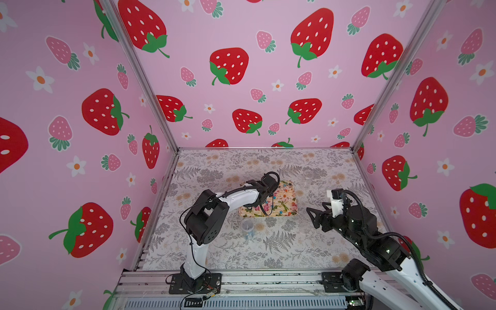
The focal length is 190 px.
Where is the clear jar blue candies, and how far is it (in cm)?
(248, 230), 79.1 cm
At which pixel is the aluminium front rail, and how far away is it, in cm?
(135, 289), 74.3 cm
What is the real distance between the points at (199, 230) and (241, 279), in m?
0.408
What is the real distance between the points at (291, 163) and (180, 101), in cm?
72.6
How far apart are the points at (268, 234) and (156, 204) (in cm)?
63.0
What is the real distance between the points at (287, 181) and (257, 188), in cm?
41.5
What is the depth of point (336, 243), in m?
0.860
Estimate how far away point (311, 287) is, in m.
0.747
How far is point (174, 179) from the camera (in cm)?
108.7
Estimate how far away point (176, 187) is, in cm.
105.4
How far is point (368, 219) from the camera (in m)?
0.510
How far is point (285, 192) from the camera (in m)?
1.021
